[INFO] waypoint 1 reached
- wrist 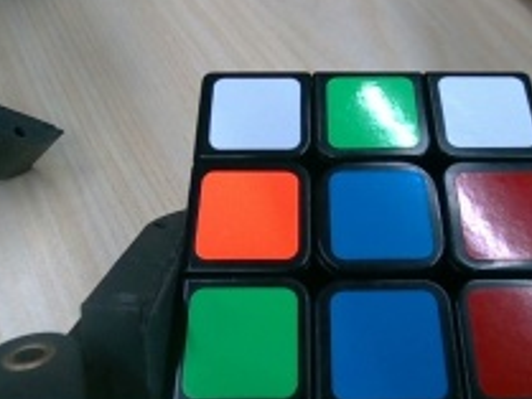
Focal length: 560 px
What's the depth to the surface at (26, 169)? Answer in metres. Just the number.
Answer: 0.164
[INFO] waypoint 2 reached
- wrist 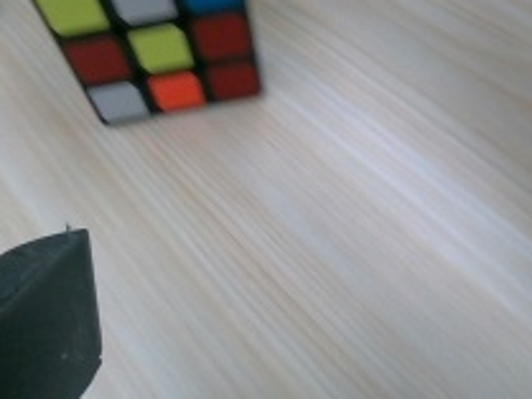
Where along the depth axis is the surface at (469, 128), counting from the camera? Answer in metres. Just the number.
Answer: 0.174
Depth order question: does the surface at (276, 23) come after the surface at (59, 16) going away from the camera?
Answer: yes
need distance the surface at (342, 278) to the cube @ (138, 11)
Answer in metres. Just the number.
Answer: 0.093
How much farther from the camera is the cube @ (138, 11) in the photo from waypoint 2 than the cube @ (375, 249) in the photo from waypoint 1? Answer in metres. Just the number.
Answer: 0.085
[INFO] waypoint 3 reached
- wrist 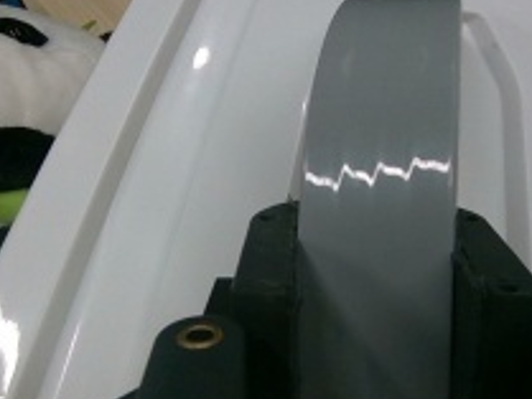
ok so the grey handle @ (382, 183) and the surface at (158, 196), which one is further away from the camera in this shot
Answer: surface at (158, 196)
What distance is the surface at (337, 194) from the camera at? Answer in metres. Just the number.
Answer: 0.098
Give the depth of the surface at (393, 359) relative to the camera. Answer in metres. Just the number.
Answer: 0.091
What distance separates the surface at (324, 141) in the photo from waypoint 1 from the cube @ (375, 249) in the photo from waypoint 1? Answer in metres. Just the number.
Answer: 0.019
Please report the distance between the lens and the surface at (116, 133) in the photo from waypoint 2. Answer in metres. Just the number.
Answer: 0.191
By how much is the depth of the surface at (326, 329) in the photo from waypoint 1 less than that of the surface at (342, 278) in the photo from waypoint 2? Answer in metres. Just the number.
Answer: 0.084
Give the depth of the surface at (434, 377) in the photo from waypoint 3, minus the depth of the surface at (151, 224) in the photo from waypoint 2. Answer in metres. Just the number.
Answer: -0.080
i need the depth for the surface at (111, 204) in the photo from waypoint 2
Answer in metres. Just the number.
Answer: 0.175
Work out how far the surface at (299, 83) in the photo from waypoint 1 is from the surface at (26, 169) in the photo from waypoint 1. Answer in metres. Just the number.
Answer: 0.107
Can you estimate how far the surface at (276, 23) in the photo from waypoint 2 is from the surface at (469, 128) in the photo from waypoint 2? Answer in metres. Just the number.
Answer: 0.084
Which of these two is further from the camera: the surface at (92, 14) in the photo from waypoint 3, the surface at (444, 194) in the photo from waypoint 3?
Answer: surface at (92, 14) in the photo from waypoint 3
